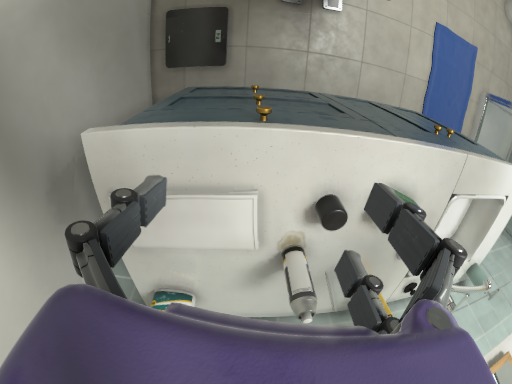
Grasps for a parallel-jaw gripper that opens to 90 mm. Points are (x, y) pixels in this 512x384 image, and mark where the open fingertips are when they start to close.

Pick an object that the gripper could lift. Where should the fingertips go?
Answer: [[312, 218], [346, 199]]

